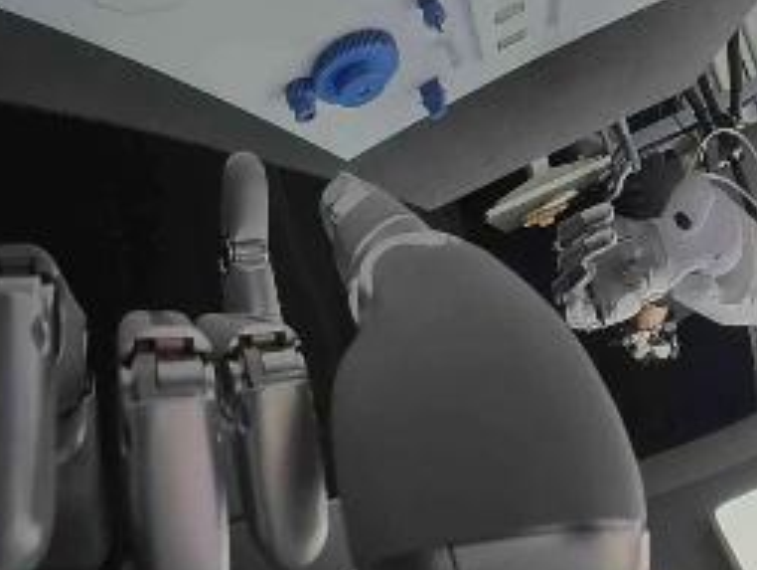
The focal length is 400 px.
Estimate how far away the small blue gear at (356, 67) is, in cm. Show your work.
Real span ≈ 4.2 cm
Edges: (356, 34), (356, 105)
Span in the image = 105 - 34 = 71 px
Distance = focal length × real span / span in the image = 400 × 4.2 / 71 = 23.7 cm
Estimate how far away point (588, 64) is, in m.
0.373
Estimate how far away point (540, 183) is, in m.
1.580
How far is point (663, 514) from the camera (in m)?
1.882
